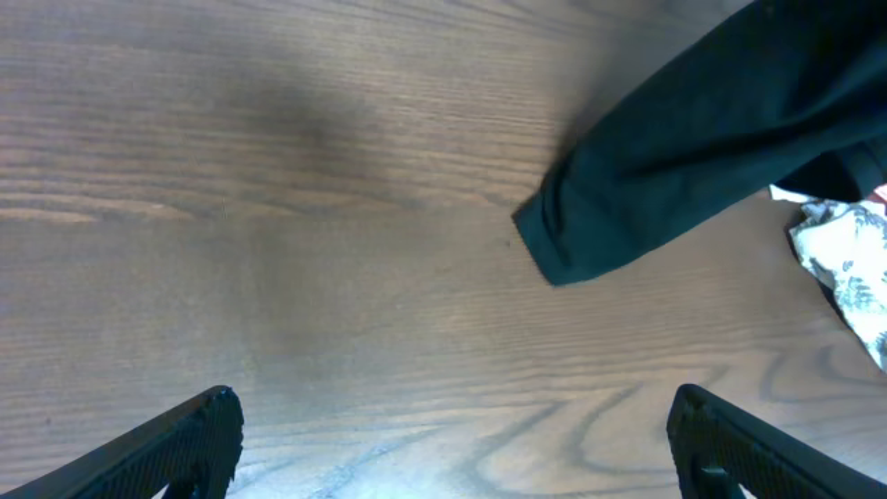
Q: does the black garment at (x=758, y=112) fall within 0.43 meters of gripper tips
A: Yes.
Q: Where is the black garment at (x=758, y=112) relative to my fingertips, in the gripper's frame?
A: Right by 0.200 meters, up by 0.025 meters, forward by 0.225 meters.
